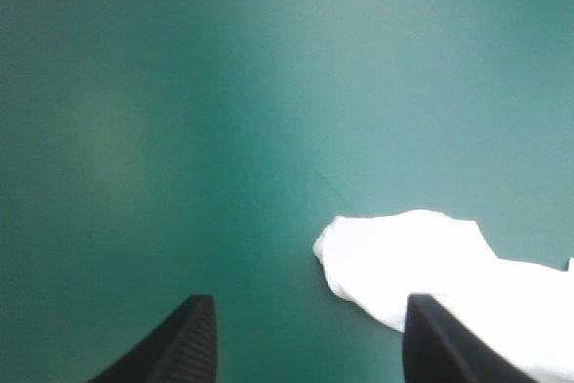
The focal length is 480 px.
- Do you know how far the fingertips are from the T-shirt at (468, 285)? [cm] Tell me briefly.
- 22.0 cm away.
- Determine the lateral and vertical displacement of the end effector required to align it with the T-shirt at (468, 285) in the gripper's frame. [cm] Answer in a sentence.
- Shift 10.3 cm right and 9.0 cm down.
